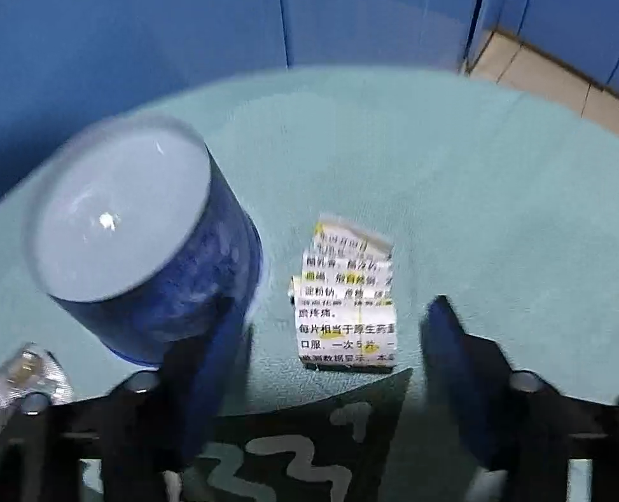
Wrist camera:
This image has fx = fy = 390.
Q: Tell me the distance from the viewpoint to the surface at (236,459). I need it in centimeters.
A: 11.8 centimeters
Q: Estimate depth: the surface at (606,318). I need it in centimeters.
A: 12.6 centimeters
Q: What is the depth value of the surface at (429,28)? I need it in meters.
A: 0.669 meters
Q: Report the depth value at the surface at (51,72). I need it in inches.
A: 8.0 inches
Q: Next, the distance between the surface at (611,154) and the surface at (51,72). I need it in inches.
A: 13.9 inches
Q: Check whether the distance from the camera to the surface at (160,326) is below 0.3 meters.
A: Yes
